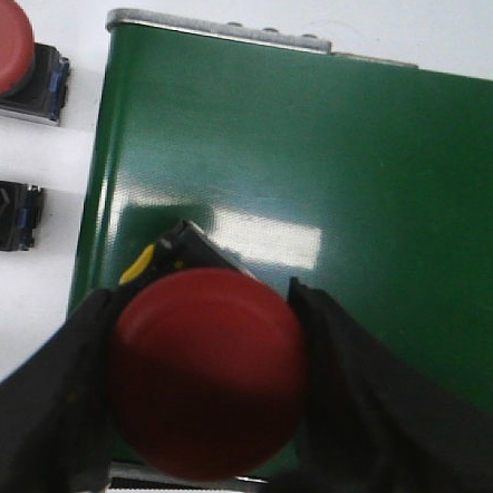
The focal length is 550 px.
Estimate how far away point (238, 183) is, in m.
0.19
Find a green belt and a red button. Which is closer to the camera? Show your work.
Green belt: at (347, 204), depth ≈ 19.4 cm
Red button: at (209, 370), depth ≈ 10.0 cm
Compare the depths: 10.0 < 19.4
Closer: red button
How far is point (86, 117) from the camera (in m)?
0.26
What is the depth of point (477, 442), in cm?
6.5
